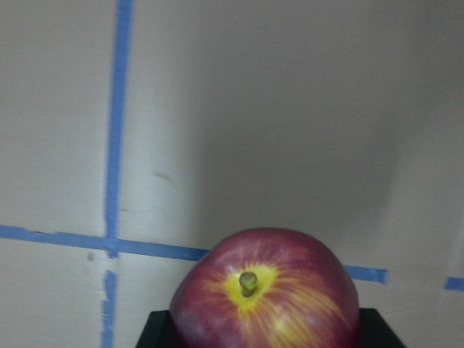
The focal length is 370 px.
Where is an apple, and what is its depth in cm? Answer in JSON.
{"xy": [265, 311], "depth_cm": 12.0}
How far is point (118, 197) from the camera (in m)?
0.262
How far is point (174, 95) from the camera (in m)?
0.241
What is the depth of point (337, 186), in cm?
24.9
